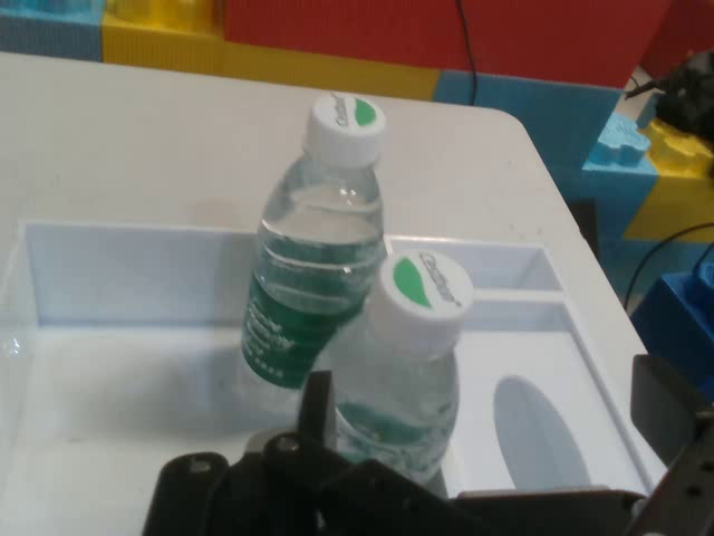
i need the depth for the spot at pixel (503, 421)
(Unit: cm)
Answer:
32.7 centimeters.
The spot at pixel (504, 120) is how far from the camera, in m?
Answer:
0.696 meters.
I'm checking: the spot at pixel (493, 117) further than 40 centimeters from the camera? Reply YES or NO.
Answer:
YES.
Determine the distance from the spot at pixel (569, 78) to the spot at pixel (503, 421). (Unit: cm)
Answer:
81.0 centimeters.
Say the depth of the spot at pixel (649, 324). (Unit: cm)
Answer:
102.0 centimeters.
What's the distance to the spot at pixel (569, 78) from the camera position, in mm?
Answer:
1013 millimeters.
